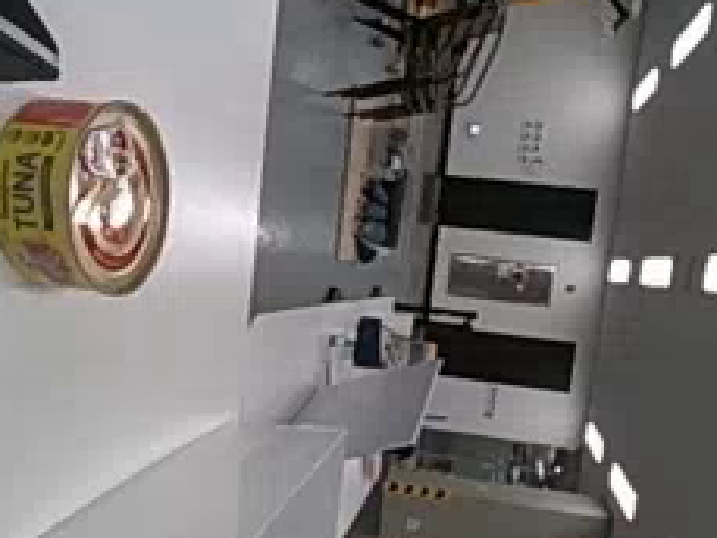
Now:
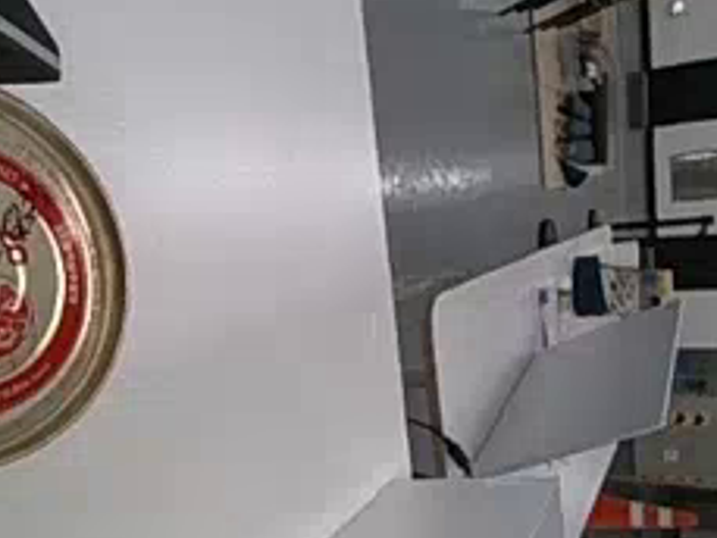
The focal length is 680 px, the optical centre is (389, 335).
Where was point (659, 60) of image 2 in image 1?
[452, 170]
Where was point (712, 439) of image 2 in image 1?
[448, 513]
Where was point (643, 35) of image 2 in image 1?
[443, 145]
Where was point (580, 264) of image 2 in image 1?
[365, 322]
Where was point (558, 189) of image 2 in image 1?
[349, 261]
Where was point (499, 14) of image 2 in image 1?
[324, 94]
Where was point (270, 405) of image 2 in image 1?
[172, 338]
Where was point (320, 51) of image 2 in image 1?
[238, 116]
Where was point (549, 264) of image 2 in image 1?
[340, 316]
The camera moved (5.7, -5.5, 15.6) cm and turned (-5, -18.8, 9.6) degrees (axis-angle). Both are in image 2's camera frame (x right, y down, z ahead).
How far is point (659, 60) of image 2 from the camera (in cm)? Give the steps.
Same point in image 1: (452, 170)
Lens distortion: small
Corrected for the turn = (452, 170) rotated by (5, 18.8, -9.6) degrees = (659, 59)
Parallax in y = 59 - 60 = -1 px, too small to triangulate
Depth: about 920.7 cm
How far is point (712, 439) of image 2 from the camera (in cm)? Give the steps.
Same point in image 1: (448, 513)
Lens distortion: small
Corrected for the turn = (448, 513) rotated by (5, 18.8, -9.6) degrees = (711, 431)
Parallax in y = 431 - 439 = -8 px, too small to triangulate
Depth: about 729.6 cm
